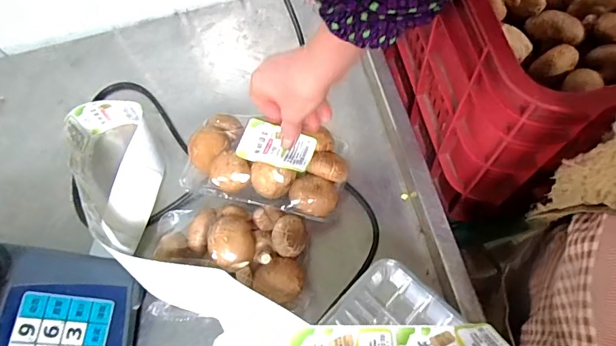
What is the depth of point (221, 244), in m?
0.440
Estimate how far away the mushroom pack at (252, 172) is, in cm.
48.7
